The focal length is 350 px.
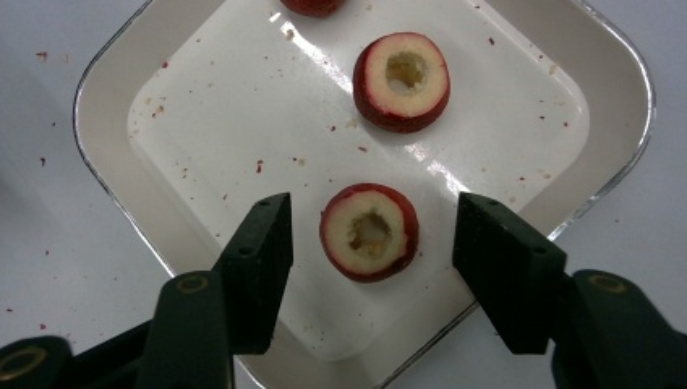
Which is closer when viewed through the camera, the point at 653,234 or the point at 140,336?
the point at 140,336

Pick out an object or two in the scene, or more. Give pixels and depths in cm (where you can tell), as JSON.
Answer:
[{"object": "tray", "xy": [605, 86], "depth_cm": 10.8}, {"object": "ring", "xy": [370, 232]}]

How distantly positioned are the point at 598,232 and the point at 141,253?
16.7 cm

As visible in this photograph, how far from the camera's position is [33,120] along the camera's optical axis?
153 mm

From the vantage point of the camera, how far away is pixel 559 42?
0.112 metres

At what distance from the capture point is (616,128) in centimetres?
10.5

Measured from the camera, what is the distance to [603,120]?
10.9 centimetres

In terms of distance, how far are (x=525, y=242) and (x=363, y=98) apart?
6.3 centimetres

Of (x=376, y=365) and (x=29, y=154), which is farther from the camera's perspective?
(x=29, y=154)

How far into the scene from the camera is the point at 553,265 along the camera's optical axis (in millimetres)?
64

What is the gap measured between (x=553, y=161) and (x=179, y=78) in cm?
14.1

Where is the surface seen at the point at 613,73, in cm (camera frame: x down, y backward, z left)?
(-3.6, -10.4, -8.1)

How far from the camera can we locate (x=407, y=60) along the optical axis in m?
0.110

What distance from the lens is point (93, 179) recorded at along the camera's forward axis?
14.7 cm

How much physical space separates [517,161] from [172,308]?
4.29 inches

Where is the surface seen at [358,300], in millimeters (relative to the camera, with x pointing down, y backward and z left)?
(37, -123, -6)

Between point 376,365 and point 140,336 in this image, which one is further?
point 376,365

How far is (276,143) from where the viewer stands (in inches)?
5.15
